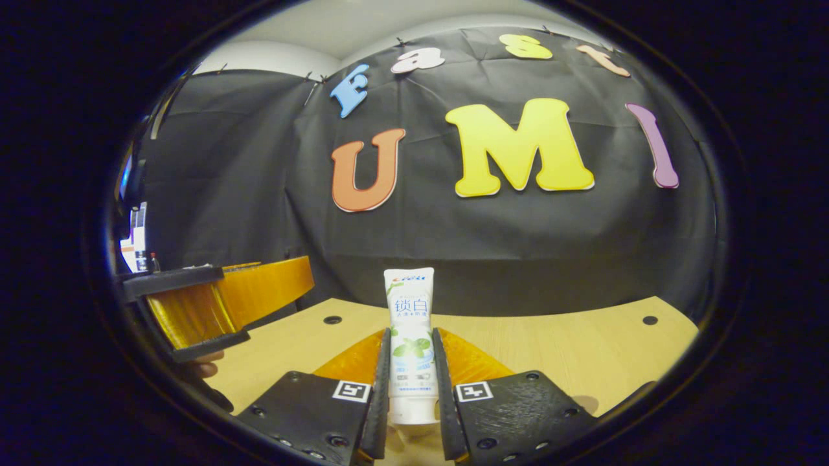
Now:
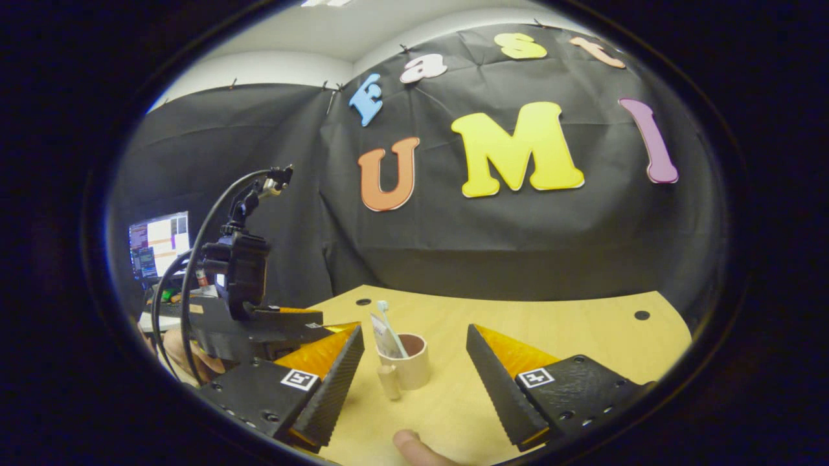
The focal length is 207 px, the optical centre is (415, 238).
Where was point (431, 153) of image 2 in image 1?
[419, 146]
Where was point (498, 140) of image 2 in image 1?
[500, 134]
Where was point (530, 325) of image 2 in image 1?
[540, 344]
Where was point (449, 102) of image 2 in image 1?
[445, 93]
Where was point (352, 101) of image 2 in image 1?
[334, 92]
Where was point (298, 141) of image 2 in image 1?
[270, 131]
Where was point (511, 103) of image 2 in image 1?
[514, 97]
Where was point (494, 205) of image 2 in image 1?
[493, 206]
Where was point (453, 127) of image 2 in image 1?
[448, 117]
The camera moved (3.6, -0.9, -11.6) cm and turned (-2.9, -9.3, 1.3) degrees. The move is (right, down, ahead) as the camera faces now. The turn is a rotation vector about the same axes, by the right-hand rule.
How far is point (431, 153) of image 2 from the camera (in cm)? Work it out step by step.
Same point in image 1: (419, 146)
Lens distortion: too large to triangulate
Depth ≈ 63.4 cm
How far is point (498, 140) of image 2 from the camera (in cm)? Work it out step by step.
Same point in image 1: (500, 134)
Lens distortion: too large to triangulate
Depth ≈ 49.1 cm
